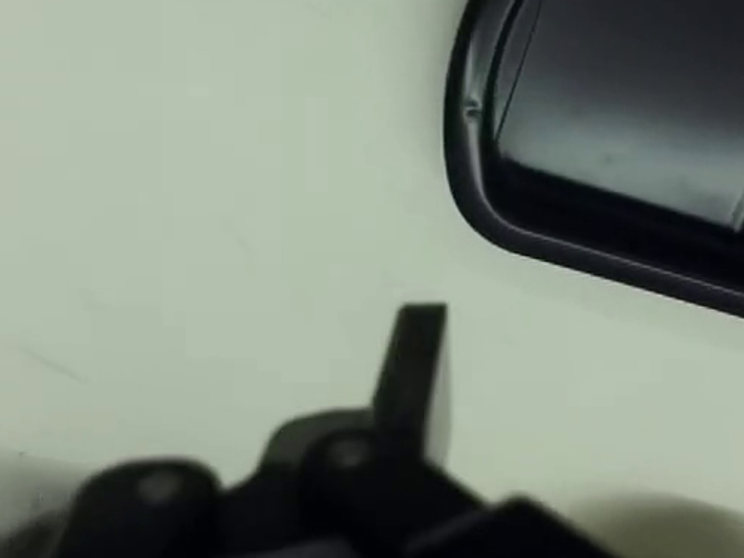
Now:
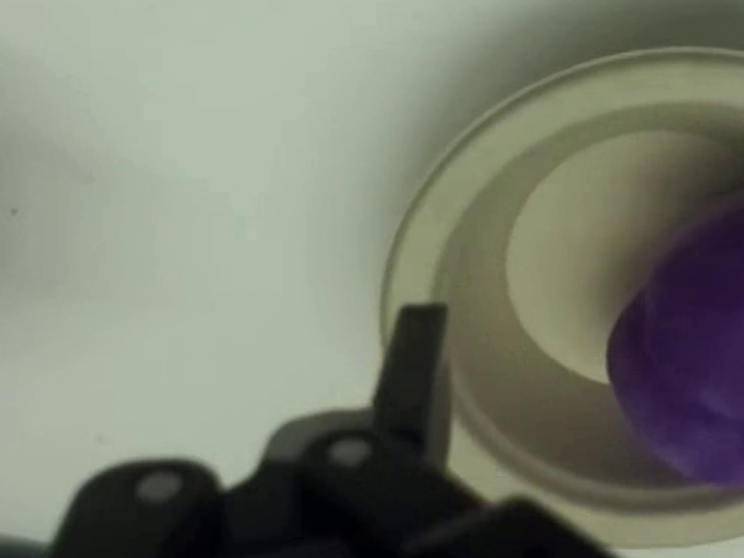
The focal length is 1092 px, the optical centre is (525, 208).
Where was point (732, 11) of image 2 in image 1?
[695, 515]
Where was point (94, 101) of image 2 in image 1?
hidden
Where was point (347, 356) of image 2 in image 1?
out of view
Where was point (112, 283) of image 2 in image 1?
out of view
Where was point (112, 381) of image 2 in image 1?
out of view
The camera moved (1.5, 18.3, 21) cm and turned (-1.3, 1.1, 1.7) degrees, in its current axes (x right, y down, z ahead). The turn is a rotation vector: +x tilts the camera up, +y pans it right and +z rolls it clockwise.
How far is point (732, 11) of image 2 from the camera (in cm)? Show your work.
In image 1: (695, 515)
Lens distortion: small
With the camera's turn undone = (695, 515) rotated by (1.3, -1.1, -1.7) degrees = (681, 483)
Parallax in y = 483 - 11 = 472 px
Pixels from centre = 483 - 208 = 275 px
Depth = (focal length * move down - pixels from centre * move ahead) / parallax = (1092 * 18.3 - 275 * 21) / 472 = (19983.6 - 5775) / 472 = 14208.6 / 472 = 30.1 cm
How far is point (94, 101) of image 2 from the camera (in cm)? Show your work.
In image 1: hidden, so can't triangulate
Depth ≈ 31.0 cm
